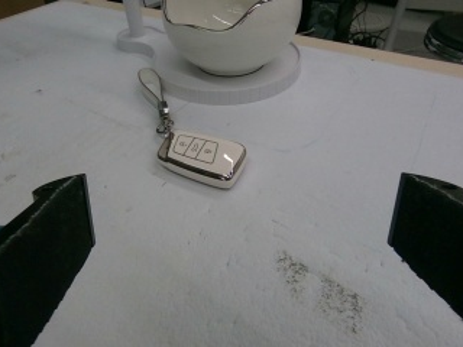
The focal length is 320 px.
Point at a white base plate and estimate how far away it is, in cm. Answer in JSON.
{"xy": [197, 87], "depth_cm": 30.7}
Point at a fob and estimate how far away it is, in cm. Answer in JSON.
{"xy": [198, 155], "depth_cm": 22.9}
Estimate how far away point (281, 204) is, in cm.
21.1
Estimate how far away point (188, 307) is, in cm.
16.5
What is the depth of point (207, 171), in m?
0.221
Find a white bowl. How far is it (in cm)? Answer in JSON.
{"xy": [229, 33], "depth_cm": 26.2}
